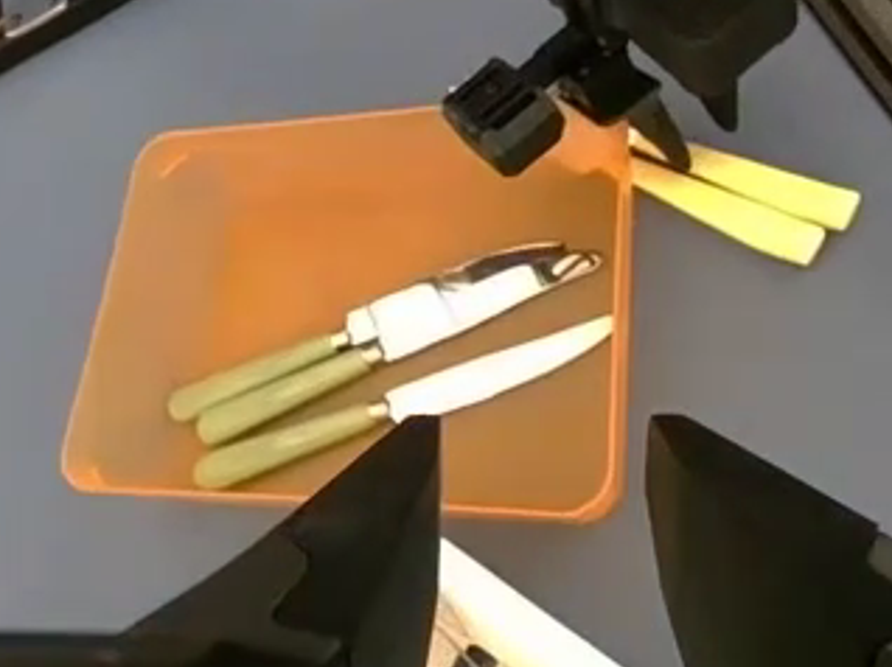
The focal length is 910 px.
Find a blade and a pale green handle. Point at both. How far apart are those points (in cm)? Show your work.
Blade: at (509, 368), depth ≈ 43.1 cm
Pale green handle: at (276, 449), depth ≈ 44.6 cm
Difference across the image ≈ 12.1 cm
Depth difference = 44.6 - 43.1 = 1.5 cm
Straight-line distance = sqrt(difference across the image^2 + depth difference^2) = sqrt(12.1^2 + 1.5^2) = 12.2 cm
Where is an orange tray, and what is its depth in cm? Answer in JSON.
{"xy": [301, 214], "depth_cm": 50.4}
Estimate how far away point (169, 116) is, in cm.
57.1
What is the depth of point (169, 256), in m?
0.487
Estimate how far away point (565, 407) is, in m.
0.420
